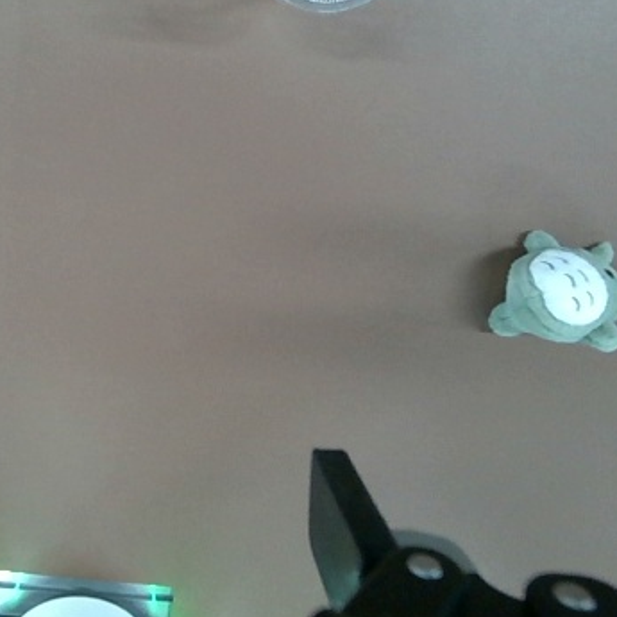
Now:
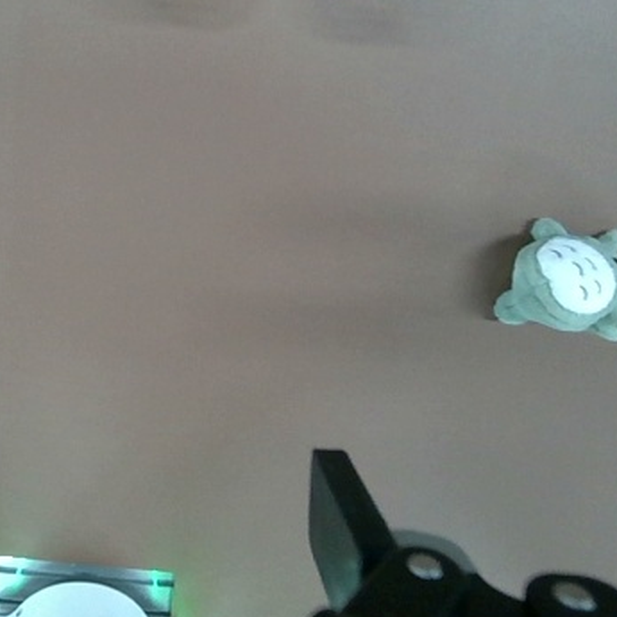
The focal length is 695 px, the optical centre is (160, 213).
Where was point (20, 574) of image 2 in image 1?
[18, 589]
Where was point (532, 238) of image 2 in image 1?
[525, 251]
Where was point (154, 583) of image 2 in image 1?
[153, 598]
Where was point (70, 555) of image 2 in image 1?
[68, 569]
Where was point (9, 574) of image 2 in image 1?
[7, 589]
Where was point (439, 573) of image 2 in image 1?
on the gripper
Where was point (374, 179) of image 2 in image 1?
[369, 193]
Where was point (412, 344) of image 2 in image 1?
[408, 356]
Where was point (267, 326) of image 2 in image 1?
[264, 338]
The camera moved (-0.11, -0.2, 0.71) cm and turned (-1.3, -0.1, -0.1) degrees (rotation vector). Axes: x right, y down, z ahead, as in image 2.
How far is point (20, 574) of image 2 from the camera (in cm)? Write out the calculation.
In image 1: (18, 589)
Lens distortion: small
With the camera's turn undone = (18, 589) rotated by (1.3, 0.1, 0.1) degrees = (20, 568)
Parallax in y = 568 − 574 = -6 px, too small to triangulate
Depth by eye ≈ 68.3 cm
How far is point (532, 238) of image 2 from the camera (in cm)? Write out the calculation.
In image 1: (525, 251)
Lens distortion: small
With the camera's turn undone = (525, 251) rotated by (1.3, 0.1, 0.1) degrees = (526, 236)
Parallax in x = 526 − 532 = -6 px, too small to triangulate
Depth by eye ≈ 57.9 cm
